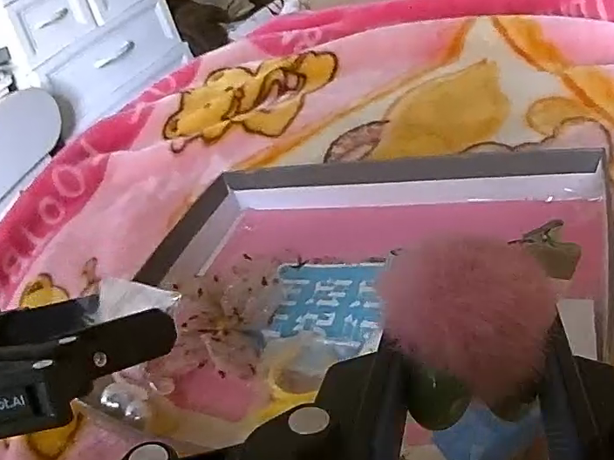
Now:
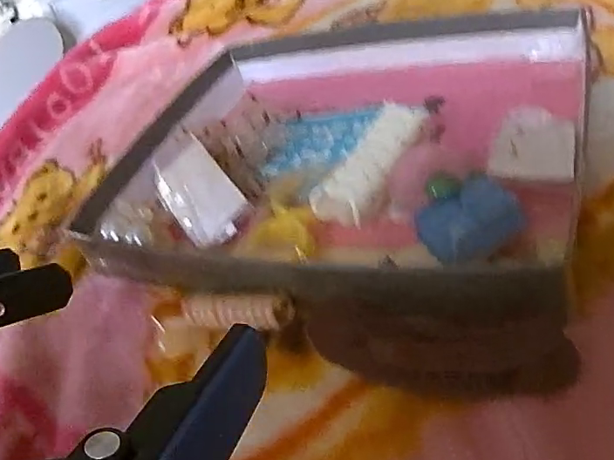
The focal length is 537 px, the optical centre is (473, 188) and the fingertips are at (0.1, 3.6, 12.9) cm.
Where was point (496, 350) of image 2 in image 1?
out of view
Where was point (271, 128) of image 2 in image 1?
[269, 290]
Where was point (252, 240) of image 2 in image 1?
[257, 426]
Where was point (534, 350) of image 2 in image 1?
out of view
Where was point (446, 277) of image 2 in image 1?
out of view
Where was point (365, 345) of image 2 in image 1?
out of view
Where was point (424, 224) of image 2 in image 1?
[439, 436]
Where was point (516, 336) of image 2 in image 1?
out of view
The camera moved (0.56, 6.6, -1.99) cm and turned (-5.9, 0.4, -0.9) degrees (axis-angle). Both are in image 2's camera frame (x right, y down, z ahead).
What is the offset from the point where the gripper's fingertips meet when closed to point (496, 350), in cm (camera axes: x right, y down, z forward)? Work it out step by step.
In image 1: out of view, so can't triangulate
Depth ≈ 19.7 cm
Right of the camera ≈ 0.9 cm
Down from the camera ≈ 6.2 cm
Offset = (right, down, depth) - fingertips = (0.9, 6.2, 19.7) - (0.1, 3.6, 12.9) = (0.8, 2.6, 6.8) cm
If I closed now, would that point be between the fingertips? no
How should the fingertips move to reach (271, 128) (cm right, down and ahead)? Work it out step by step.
In image 1: (269, 290)
Lens distortion: too large to triangulate
Depth ≈ 31.7 cm
Right of the camera ≈ -12.6 cm
Down from the camera ≈ -3.7 cm
Offset = (right, down, depth) - fingertips = (-12.6, -3.7, 31.7) - (0.1, 3.6, 12.9) = (-12.7, -7.3, 18.8) cm
If I closed now, would that point be between the fingertips? no
